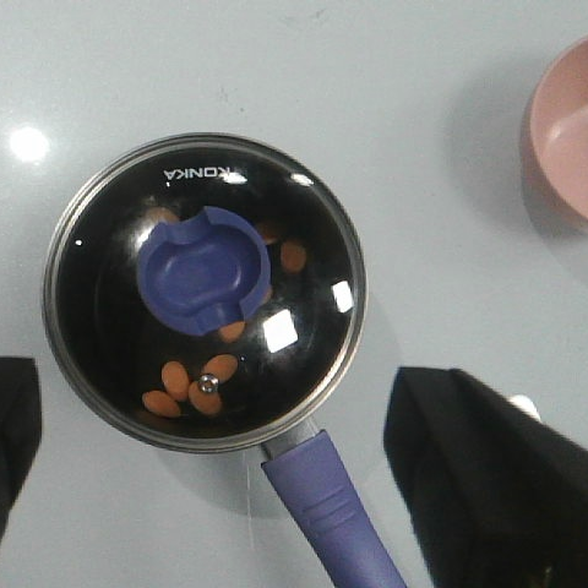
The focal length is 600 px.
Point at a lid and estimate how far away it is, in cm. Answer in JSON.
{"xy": [205, 292], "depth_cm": 27.4}
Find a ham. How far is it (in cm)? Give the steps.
Position in the image: (184, 384)
Opposite edges: (175, 361), (175, 399)
Apparent span = 399 - 361 = 38 px
Actual span ≈ 1.9 cm
Distance from the camera = focal length × actual span / apparent span = 600 × 1.9 / 38 = 30.0 cm
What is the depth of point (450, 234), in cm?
40.4
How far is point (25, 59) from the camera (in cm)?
43.7
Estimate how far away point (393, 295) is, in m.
0.40
